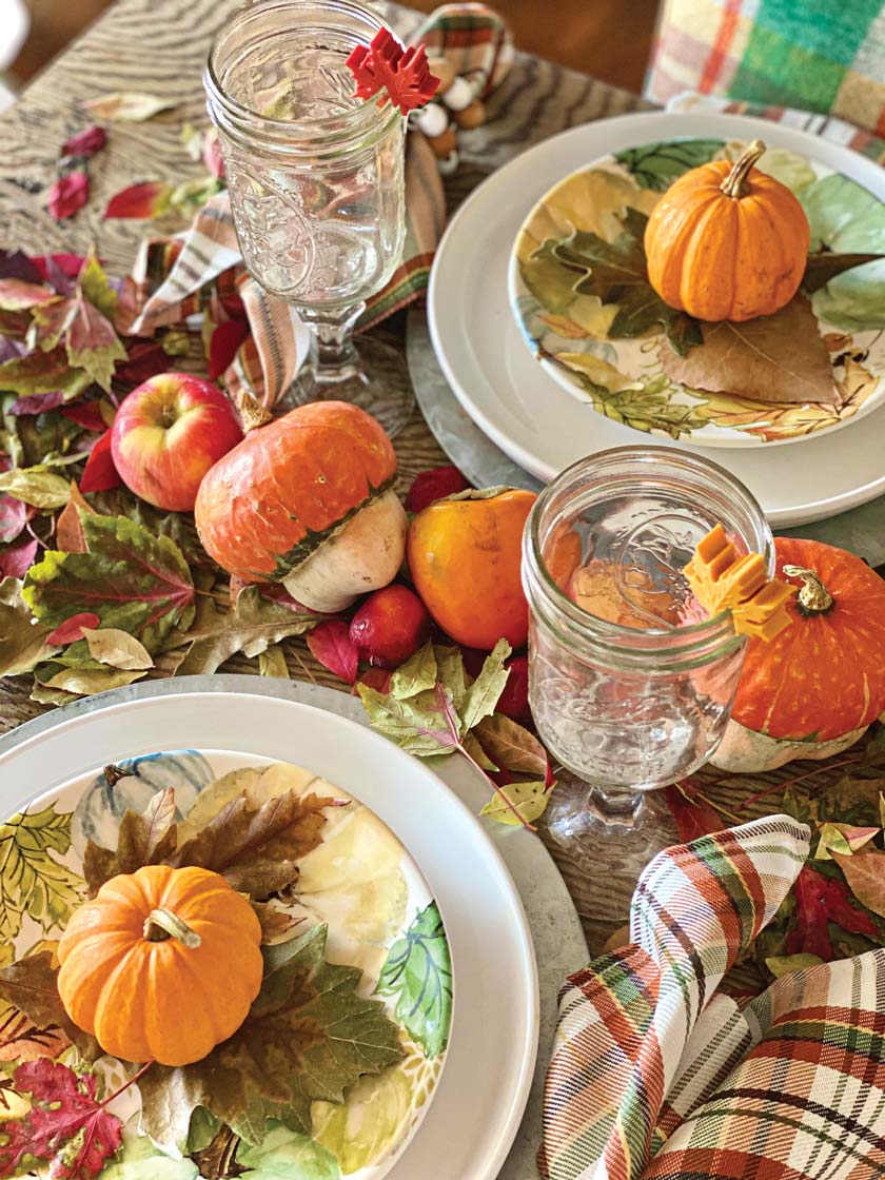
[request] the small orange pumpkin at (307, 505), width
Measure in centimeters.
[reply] 9.1 cm.
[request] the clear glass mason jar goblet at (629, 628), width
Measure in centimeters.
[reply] 8.5 cm.
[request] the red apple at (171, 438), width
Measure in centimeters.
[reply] 6.4 cm.
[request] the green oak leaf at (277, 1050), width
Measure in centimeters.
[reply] 9.6 cm.
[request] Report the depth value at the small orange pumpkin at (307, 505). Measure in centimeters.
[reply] 77.2 cm.
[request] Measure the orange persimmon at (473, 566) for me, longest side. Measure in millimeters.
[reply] 70 mm.
